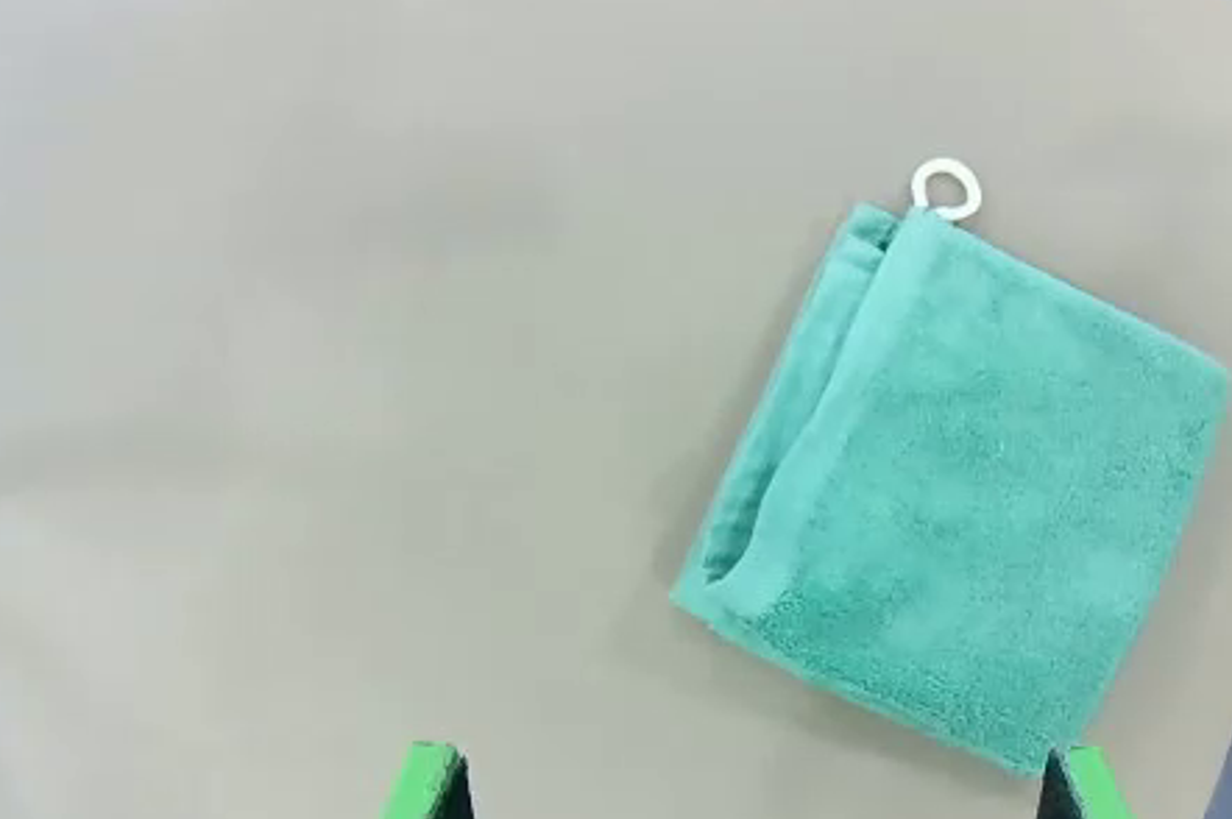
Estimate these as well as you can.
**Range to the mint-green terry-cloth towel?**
14.8 in

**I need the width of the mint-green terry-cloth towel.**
6.7 in

